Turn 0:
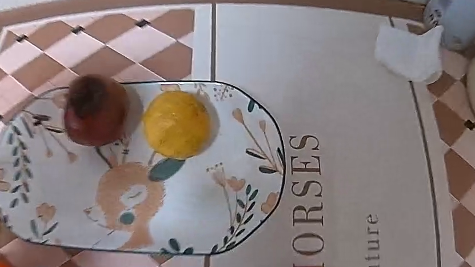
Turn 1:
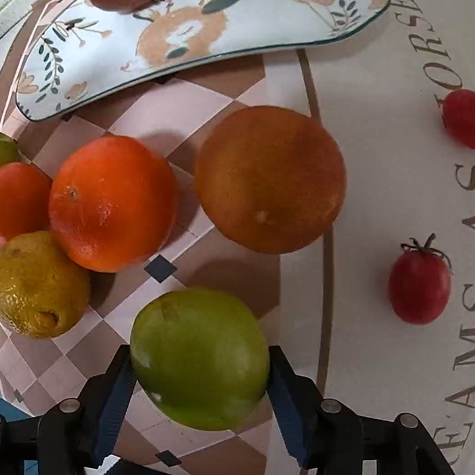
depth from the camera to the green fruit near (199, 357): 8.6 centimeters
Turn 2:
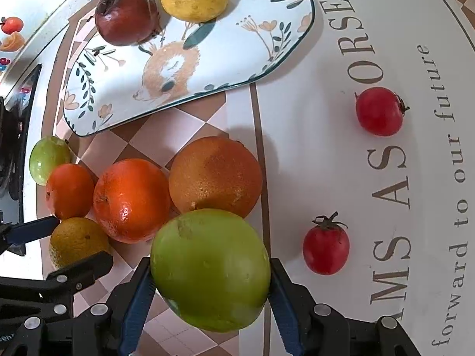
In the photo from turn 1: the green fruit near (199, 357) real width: 4.9 centimeters
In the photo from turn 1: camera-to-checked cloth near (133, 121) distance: 14.8 centimeters
